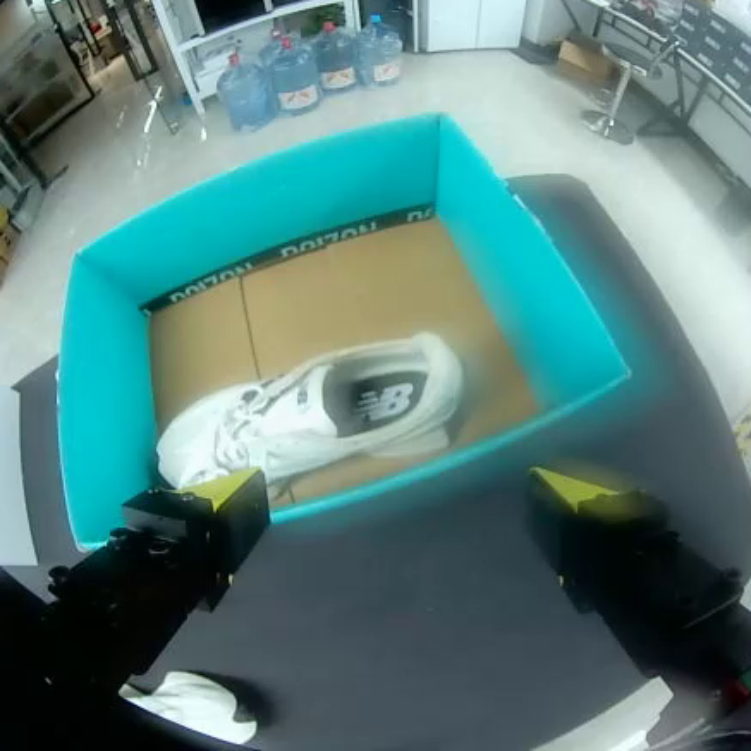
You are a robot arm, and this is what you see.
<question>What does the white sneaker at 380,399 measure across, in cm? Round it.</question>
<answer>I'd put it at 7 cm.</answer>
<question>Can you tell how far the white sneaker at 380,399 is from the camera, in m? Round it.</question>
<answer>Its depth is about 0.29 m.</answer>
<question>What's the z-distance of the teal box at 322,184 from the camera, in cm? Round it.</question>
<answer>About 33 cm from the camera.</answer>
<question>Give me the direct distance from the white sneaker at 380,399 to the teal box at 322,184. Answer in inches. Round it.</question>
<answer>Approximately 8 in.</answer>
